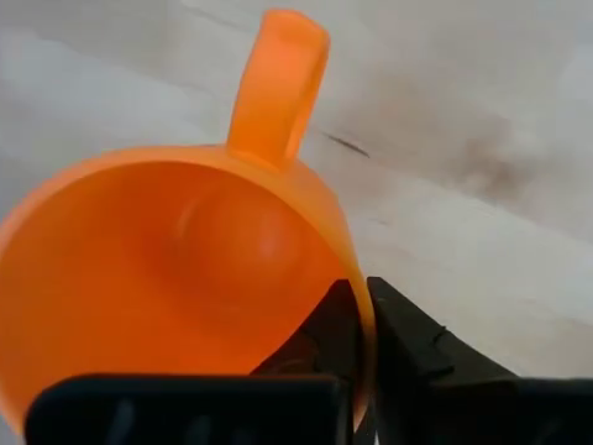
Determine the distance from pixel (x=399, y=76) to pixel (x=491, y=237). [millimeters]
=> The distance is about 109 mm.
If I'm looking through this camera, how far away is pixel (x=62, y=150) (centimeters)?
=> The depth is 30.4 cm.
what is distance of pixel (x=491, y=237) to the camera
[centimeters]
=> Roughly 23.2 cm.
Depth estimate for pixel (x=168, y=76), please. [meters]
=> 0.260 m from the camera.
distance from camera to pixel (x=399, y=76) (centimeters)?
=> Maybe 21.9 cm.
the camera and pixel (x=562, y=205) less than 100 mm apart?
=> No.
